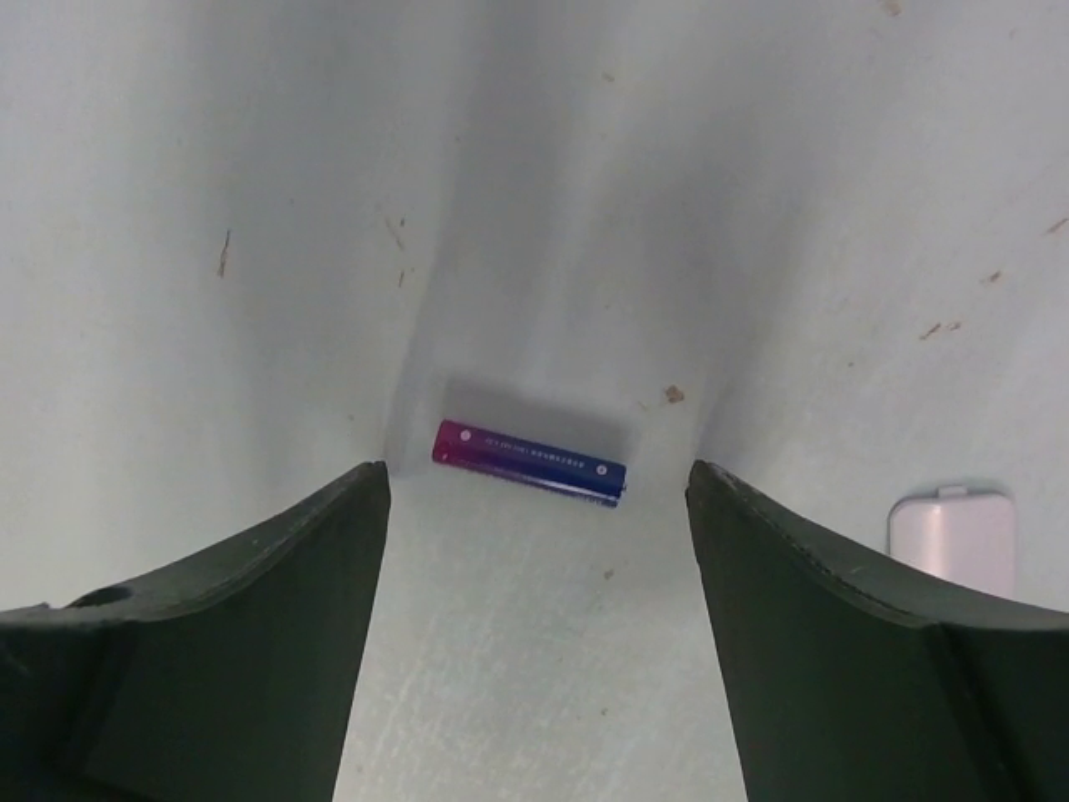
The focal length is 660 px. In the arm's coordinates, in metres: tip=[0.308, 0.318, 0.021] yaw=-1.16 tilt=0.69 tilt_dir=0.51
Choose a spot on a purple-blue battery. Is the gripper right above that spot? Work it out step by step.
Purple-blue battery: at (476, 450)
Where the gripper would land: (536, 479)
Gap right in the picture ≈ -0.013 m
Gap up in the picture ≈ 0.008 m
Picture right, in the arm's axes = (cos(yaw), sin(yaw)) = (cos(-1.16), sin(-1.16)) = (0.399, -0.917)
Picture up, in the arm's axes = (-sin(yaw), cos(yaw)) = (0.917, 0.399)
Move = gap right × picture right + gap up × picture up = -0.013 × (0.399, -0.917) + 0.008 × (0.917, 0.399) = (0.002, 0.015) m
Goal = tip + move = (0.308, 0.318) + (0.002, 0.015) = (0.310, 0.333) m
Distance to move = √(0.002² + 0.015²) = 0.015 m
Lined up (within 0.02 m)? 0.015 < 0.02, so yes
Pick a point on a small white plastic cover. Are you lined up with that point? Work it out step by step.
Small white plastic cover: at (956, 535)
Where the gripper would land: (536, 479)
Gap right in the picture ≈ 0.097 m
Gap up in the picture ≈ -0.014 m
Picture right, in the arm's axes = (cos(yaw), sin(yaw)) = (cos(-1.16), sin(-1.16)) = (0.399, -0.917)
Picture up, in the arm's axes = (-sin(yaw), cos(yaw)) = (0.917, 0.399)
Move = gap right × picture right + gap up × picture up = 0.097 × (0.399, -0.917) + (-0.014) × (0.917, 0.399) = (0.026, -0.095) m
Goal = tip + move = (0.308, 0.318) + (0.026, -0.095) = (0.334, 0.223) m
Distance to move = √(0.026² + (-0.095)²) = 0.098 m
Lined up (within 0.02 m)? 0.098 ≥ 0.02, so no
